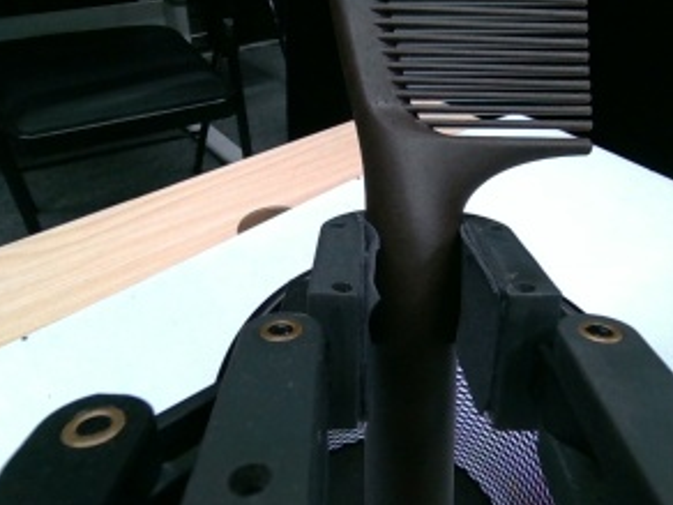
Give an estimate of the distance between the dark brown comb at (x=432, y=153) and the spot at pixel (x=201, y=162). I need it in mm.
1438 mm
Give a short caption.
Gripper holding a dark comb
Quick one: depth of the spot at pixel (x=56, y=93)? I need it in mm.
893 mm
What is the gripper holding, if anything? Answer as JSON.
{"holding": "dark comb"}
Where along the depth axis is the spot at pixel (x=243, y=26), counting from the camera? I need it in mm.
2170 mm
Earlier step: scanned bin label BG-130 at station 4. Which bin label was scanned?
The scanned bin label was BG-130.
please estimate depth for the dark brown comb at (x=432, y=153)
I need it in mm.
98 mm
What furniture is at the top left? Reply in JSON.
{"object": "black chair"}
